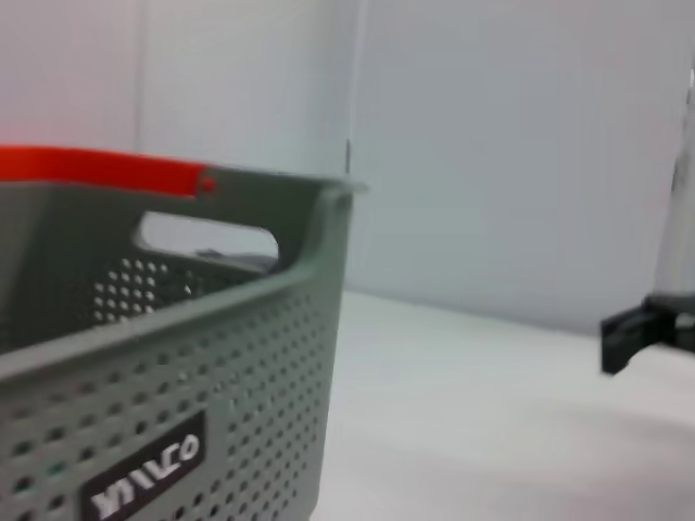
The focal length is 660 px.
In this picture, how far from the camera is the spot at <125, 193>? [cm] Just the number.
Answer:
44.8
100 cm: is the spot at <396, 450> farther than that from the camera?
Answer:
no
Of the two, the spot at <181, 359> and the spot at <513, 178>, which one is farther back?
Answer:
spot at <513, 178>
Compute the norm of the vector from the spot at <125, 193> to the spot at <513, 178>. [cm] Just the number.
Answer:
50.7
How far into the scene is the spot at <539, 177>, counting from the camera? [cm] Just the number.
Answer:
79.4
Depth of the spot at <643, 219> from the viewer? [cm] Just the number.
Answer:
75.8
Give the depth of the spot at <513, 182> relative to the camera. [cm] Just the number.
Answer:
80.7
